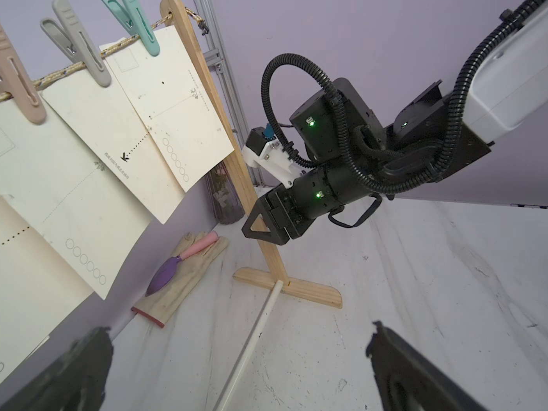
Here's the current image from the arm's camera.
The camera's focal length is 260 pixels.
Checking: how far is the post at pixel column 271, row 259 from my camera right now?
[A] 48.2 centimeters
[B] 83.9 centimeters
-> [A]
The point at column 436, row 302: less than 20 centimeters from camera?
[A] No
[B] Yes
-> [A]
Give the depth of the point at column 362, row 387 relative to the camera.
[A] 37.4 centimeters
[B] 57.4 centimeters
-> [A]
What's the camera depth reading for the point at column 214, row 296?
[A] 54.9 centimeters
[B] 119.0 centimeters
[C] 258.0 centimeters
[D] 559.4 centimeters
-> [A]
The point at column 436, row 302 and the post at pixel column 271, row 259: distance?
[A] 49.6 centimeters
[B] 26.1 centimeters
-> [B]
